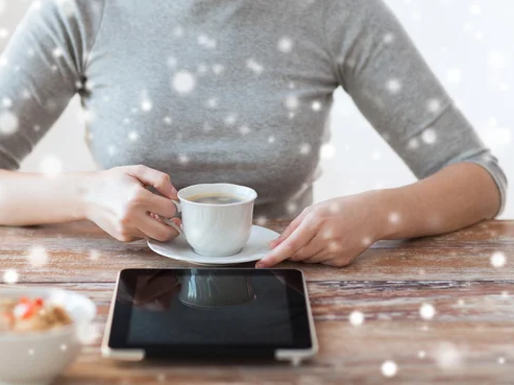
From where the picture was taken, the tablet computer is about 99.9 centimeters away.
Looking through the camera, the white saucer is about 114.0 centimeters away.
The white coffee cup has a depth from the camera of 113.1 centimeters.
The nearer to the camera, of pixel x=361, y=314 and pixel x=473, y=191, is pixel x=361, y=314.
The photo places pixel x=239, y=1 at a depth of 142.3 centimeters.
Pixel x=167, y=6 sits 141.7 centimeters from the camera.
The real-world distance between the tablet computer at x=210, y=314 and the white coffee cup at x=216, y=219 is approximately 15.6 centimeters.
